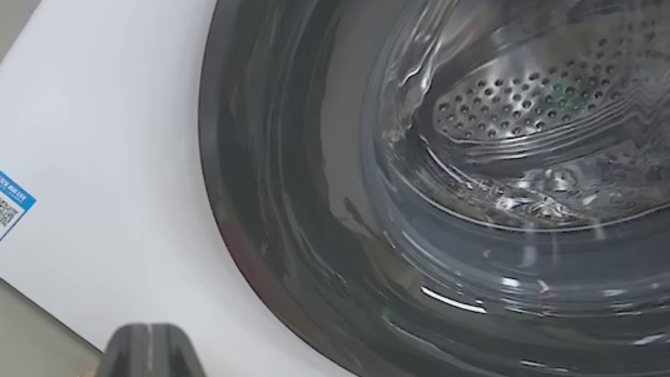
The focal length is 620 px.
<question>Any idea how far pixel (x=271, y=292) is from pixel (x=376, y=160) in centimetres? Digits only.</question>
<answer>12.4</answer>
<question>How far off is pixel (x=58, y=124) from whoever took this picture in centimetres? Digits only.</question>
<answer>41.7</answer>
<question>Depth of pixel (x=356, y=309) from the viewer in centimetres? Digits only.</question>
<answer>48.2</answer>
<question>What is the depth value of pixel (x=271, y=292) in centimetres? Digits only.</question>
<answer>47.2</answer>
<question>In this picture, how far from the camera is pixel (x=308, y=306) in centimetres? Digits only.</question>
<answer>47.9</answer>
